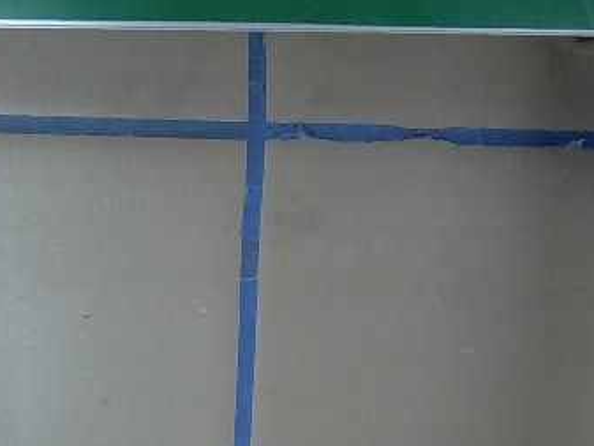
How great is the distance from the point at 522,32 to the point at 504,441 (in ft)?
0.80

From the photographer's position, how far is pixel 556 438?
1.636ft

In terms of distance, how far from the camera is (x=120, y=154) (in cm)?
45.2

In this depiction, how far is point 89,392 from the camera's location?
0.47 meters

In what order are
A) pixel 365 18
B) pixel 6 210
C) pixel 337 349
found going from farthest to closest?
pixel 337 349 > pixel 6 210 > pixel 365 18

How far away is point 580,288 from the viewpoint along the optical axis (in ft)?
1.60

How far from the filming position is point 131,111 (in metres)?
0.45

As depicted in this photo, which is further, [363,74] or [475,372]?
[475,372]

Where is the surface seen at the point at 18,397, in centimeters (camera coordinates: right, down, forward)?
(-16.5, 10.3, 46.6)

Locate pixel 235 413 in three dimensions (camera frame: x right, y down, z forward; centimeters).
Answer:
(-3.7, 11.3, 48.0)

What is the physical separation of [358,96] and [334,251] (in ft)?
0.29

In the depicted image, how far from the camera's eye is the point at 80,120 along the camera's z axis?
44.8 cm

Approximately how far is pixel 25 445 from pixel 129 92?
0.22 meters

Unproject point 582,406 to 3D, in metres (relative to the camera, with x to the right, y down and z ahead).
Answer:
(0.169, 0.109, 0.497)

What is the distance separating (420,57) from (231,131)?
11.1 centimetres

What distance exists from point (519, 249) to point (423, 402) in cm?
10.5

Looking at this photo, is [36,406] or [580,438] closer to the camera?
[36,406]

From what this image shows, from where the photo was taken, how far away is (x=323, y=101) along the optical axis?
0.46m

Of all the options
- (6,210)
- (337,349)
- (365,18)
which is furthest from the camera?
(337,349)

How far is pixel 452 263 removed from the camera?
47.8cm

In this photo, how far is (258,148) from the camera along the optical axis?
1.505 ft

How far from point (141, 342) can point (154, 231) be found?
6.6 cm

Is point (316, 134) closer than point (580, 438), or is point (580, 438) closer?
point (316, 134)
